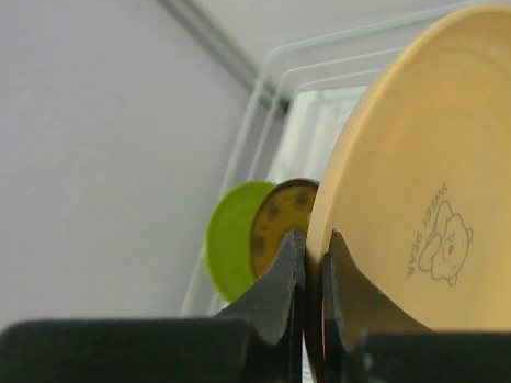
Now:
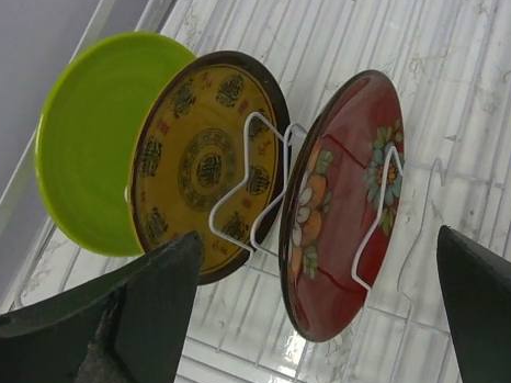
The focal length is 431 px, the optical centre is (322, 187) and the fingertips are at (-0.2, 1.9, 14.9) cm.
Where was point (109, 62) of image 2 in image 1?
[232, 201]
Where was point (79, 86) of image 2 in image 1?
[219, 218]
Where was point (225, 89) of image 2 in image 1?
[298, 199]
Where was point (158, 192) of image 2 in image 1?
[266, 265]
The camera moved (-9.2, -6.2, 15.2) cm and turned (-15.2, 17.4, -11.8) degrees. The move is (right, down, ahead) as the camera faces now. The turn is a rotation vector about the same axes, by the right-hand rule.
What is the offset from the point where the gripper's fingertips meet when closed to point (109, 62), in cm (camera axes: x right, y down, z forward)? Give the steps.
Same point in image 1: (232, 201)
Lens distortion: small, but there's too little parallax to triangulate reliably
Estimated depth ≈ 25.0 cm
Right of the camera ≈ -12.5 cm
Down from the camera ≈ -7.4 cm
Offset = (right, down, depth) - fingertips = (-12.5, -7.4, 25.0) - (-0.2, 1.9, 14.9) = (-12.3, -9.3, 10.1) cm
Would the fingertips close on that exact spot? no
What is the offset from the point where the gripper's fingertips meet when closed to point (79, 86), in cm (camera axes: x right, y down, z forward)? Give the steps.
Same point in image 1: (219, 218)
Lens distortion: small, but there's too little parallax to triangulate reliably
Estimated depth ≈ 23.7 cm
Right of the camera ≈ -13.5 cm
Down from the camera ≈ -5.7 cm
Offset = (right, down, depth) - fingertips = (-13.5, -5.7, 23.7) - (-0.2, 1.9, 14.9) = (-13.3, -7.6, 8.8) cm
Would the fingertips close on that exact spot? no
